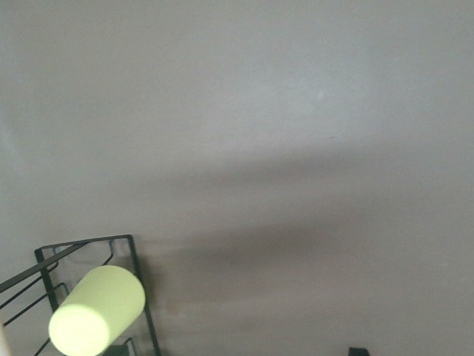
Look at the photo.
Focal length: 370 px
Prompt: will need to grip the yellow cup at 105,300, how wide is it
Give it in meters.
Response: Best guess: 0.064 meters.

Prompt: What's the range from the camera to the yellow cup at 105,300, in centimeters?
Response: Roughly 36.4 centimeters from the viewpoint.

